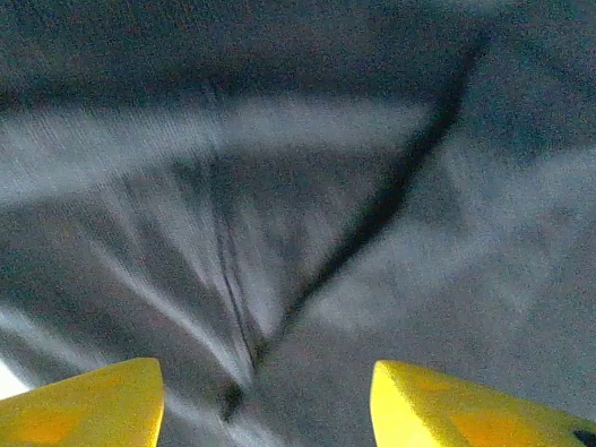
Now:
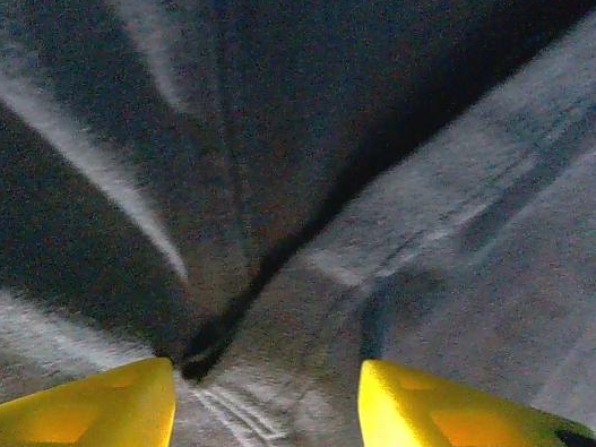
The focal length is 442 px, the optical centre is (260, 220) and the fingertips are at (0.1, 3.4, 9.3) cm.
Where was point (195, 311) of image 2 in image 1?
[222, 375]
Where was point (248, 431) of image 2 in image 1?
out of view
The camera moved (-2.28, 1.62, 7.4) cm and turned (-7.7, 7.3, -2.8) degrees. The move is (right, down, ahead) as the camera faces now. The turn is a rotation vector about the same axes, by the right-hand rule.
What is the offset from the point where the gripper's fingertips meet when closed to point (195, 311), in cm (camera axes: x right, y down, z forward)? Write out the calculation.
Match in image 1: (222, 375)
Lens distortion: small
Without the rotation = (222, 375) rotated by (7.7, -7.3, 2.8) degrees = (161, 310)
Disparity in x = 161 - 195 = -34 px
Pixels from centre = 161 - 260 = -99 px
Depth = (focal length · move right - pixels from centre · move ahead) / disparity = (442 · (-2.28) - (-99) · 7.4) / (-34) = (-1007.76 - (-732.6)) / (-34) = -275.16 / (-34) = 8.1 cm
Right of the camera = (x - centre x) · depth / focal length = (195 - 260) · 8.1 / 442 = -1.2 cm
Down from the camera = (y - centre y) · depth / focal length = (311 - 220) · 8.1 / 442 = 1.7 cm
Offset = (right, down, depth) - fingertips = (-1.2, 1.7, 8.1) - (0.1, 3.4, 9.3) = (-1.3, -1.7, -1.2) cm
Between the fingers? no
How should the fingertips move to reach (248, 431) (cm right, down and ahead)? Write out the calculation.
Match in image 1: out of view, so can't triangulate
Depth ≈ 11.5 cm
Right of the camera = (x - centre x) · depth / focal length = (248 - 260) · 11.5 / 442 = -0.3 cm
Down from the camera = (y - centre y) · depth / focal length = (431 - 220) · 11.5 / 442 = 5.5 cm
Offset = (right, down, depth) - fingertips = (-0.3, 5.5, 11.5) - (0.1, 3.4, 9.3) = (-0.4, 2.1, 2.2) cm
Between the fingers? no
